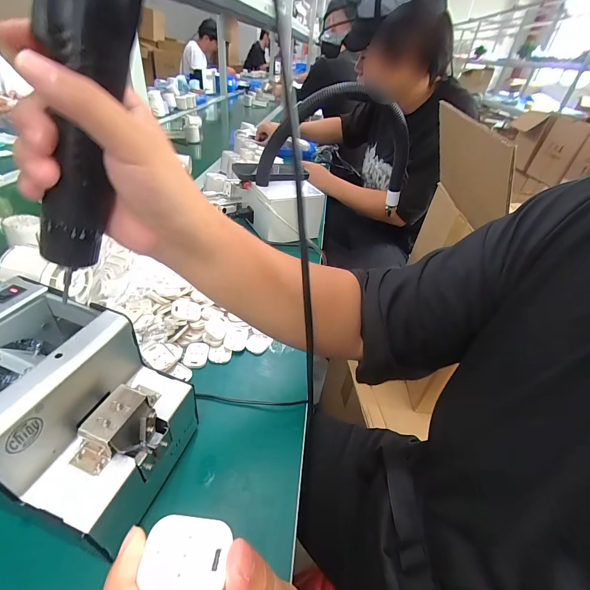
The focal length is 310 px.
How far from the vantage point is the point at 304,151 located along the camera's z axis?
1.183m

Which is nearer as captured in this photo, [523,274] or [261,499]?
[523,274]

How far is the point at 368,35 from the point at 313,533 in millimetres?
1000

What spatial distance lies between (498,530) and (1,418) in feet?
1.035

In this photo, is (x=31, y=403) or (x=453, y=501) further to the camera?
(x=453, y=501)

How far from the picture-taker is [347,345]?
1.069ft

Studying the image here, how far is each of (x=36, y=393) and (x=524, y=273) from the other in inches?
13.48

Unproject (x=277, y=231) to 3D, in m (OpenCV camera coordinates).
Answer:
(-0.034, -0.128, 0.624)

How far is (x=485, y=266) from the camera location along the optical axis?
0.780 feet

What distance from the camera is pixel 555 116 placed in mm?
1999

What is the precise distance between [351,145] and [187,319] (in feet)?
3.059

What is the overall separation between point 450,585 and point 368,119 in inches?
42.26

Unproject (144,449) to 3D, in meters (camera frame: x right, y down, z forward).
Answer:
(-0.122, 0.125, 0.250)

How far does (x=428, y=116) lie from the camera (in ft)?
2.493

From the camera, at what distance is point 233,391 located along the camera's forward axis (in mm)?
386

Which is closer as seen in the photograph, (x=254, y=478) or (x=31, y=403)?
(x=31, y=403)

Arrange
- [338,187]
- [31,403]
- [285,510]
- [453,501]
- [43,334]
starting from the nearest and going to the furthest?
[31,403] → [453,501] → [43,334] → [285,510] → [338,187]

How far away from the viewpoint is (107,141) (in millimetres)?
167

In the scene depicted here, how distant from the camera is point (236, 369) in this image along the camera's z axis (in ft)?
1.348

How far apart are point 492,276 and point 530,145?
8.406 feet

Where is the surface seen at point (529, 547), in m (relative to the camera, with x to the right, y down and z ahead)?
(0.132, 0.142, 0.175)

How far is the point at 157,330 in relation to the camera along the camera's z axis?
0.407 metres

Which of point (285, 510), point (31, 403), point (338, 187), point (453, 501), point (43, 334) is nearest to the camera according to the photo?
point (31, 403)
